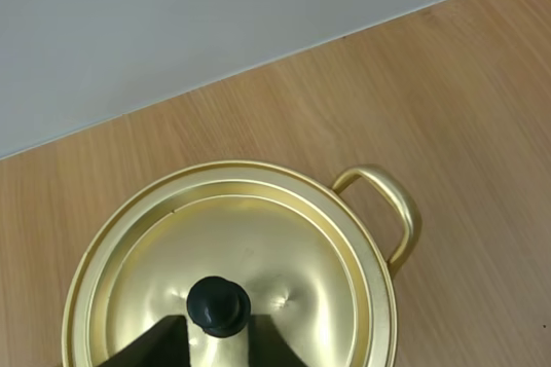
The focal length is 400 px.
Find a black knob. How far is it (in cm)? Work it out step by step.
Pixel: (220, 305)
Endpoints: (207, 334), (229, 281)
Apparent size = √((229 - 207)² + (334 - 281)²) = 57 px
Physical size ≈ 2.5 cm
Depth = focal length · physical size / apparent size = 400 · 2.5 / 57 = 17.5 cm
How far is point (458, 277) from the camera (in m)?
0.257
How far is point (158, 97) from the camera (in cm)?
32.7
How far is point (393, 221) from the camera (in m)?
0.274
